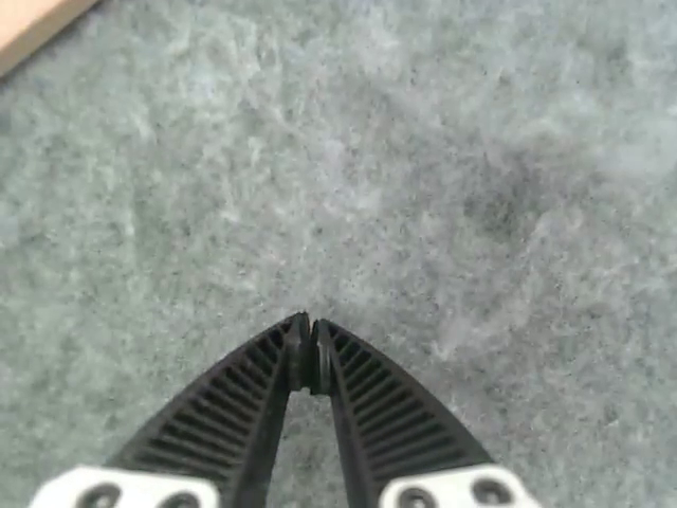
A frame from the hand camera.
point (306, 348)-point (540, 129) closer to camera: point (306, 348)
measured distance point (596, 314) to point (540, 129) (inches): 2.4
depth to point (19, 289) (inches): 4.5
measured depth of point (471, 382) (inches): 5.7
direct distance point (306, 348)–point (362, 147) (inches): 2.3
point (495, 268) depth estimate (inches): 5.7
